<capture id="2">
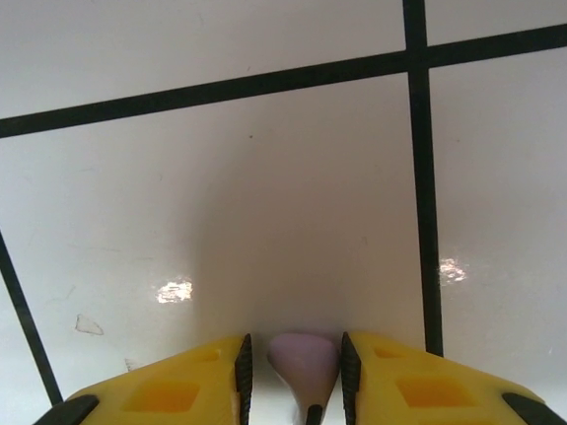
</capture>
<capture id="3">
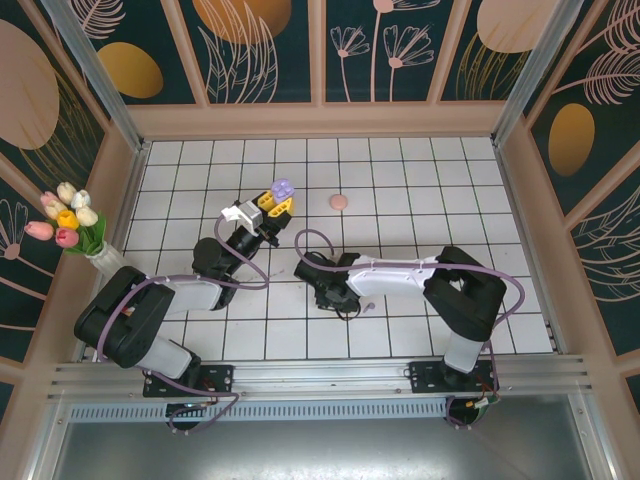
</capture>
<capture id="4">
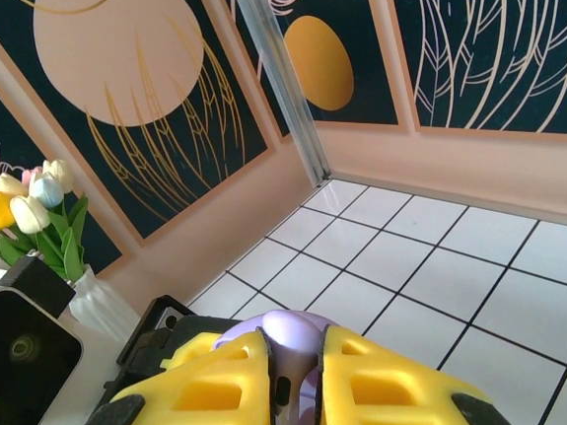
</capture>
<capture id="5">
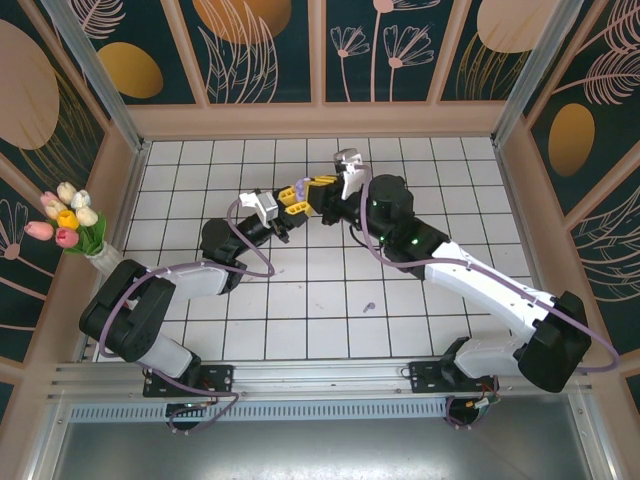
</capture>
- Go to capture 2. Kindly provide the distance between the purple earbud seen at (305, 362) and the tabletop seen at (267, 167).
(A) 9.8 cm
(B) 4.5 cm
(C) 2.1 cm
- (B) 4.5 cm
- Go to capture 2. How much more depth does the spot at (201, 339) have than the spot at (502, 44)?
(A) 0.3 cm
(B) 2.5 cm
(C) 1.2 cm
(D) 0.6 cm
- (B) 2.5 cm
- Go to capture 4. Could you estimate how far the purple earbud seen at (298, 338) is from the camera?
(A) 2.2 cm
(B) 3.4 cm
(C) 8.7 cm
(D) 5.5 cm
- (C) 8.7 cm
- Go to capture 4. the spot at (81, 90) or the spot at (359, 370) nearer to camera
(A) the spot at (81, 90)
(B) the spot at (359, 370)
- (B) the spot at (359, 370)
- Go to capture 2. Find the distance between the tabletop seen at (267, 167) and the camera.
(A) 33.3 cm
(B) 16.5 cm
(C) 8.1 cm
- (C) 8.1 cm
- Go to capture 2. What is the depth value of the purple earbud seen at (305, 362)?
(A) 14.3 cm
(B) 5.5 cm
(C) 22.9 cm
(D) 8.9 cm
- (D) 8.9 cm
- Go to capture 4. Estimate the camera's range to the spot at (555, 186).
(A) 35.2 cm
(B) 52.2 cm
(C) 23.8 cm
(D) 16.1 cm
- (B) 52.2 cm
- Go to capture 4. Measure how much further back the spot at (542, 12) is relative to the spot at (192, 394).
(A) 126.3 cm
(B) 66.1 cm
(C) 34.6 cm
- (C) 34.6 cm
